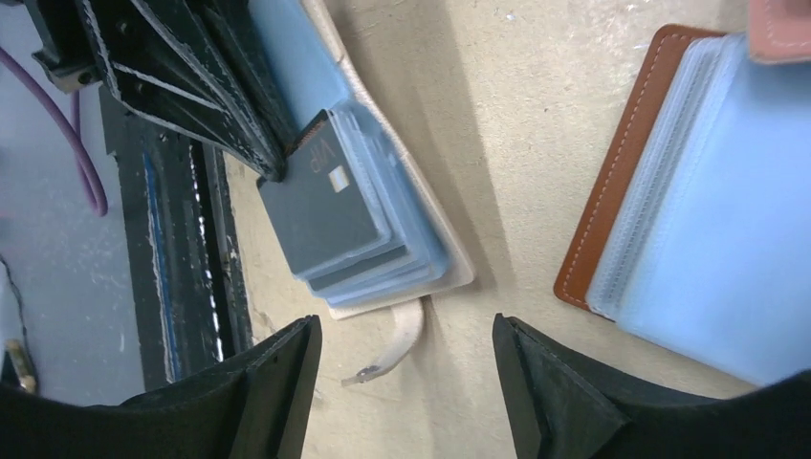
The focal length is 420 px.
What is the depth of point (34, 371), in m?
0.49
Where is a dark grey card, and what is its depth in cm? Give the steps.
Pixel: (322, 219)
Edge pixels: (296, 149), (344, 258)
Size in pixels = √((344 - 296)² + (258 - 149)²) = 119 px
Physical size ≈ 5.2 cm
Depth = focal length · physical size / size in pixels = 420 · 5.2 / 119 = 18.4 cm
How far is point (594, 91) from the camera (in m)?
0.16
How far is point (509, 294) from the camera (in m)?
0.18
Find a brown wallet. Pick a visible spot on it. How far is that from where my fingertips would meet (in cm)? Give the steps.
Where the fingertips would meet: at (406, 336), depth ≈ 14.6 cm
Brown wallet: at (674, 37), depth ≈ 13.7 cm
Forward = object depth - fingertip depth = 13.7 - 14.6 = -0.9 cm
Right of the fingertips ≈ 9.0 cm
Down from the fingertips ≈ -10.2 cm
Total distance = √(forward² + right² + down²) = √((-0.9)² + 9.0² + (-10.2)²) = 13.6 cm
